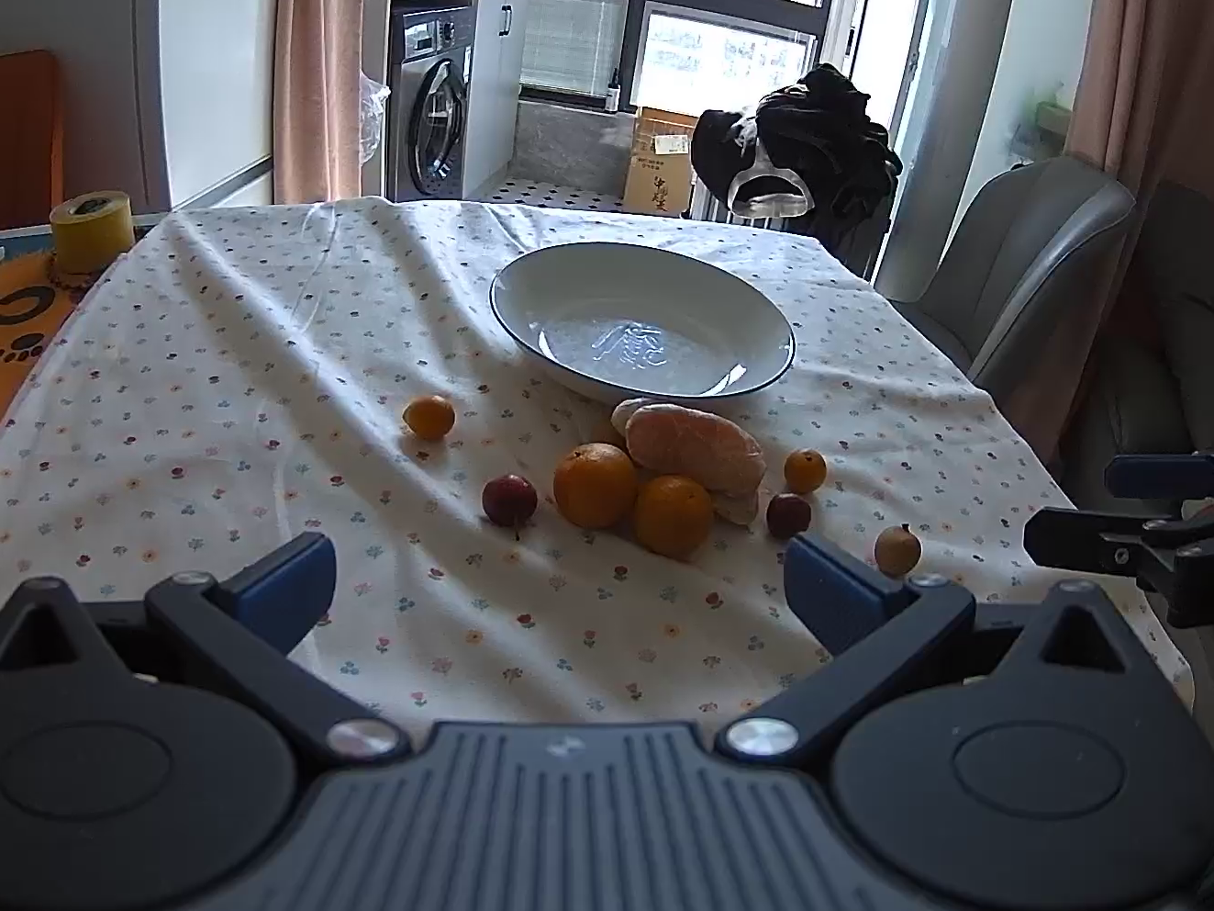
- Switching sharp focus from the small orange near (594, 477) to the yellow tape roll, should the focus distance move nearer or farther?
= farther
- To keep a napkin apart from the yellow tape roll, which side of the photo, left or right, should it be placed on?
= right
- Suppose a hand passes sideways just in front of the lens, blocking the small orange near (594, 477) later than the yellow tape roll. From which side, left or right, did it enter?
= left
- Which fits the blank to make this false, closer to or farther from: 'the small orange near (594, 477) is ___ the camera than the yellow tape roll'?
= farther from
